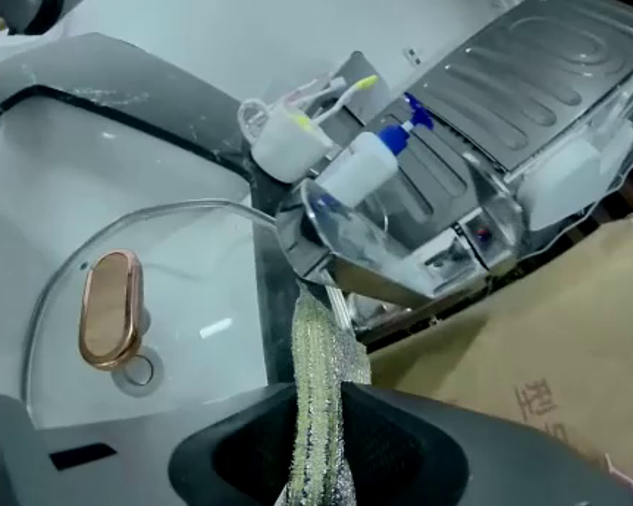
> Estimate how far from the lens the spot at (171, 123) is. Use a full sentence.
The spot at (171, 123) appears at a camera distance of 23.5 cm.
> I want the depth gap: how far behind the spot at (315, 203) is the spot at (138, 236)? Use a full sentence.
Relative to the spot at (315, 203), the spot at (138, 236) is further back by 15.0 cm.
> What depth does the camera see the spot at (533, 222) at? Use a full sentence.
The spot at (533, 222) lies at roughly 42.3 cm from the camera.
> what is distance of the spot at (423, 113) to the camera
Use a full sentence.
The depth of the spot at (423, 113) is 19.0 cm.
> From the camera, how far is the spot at (505, 228)? Use a full sentence.
The depth of the spot at (505, 228) is 10.9 cm.
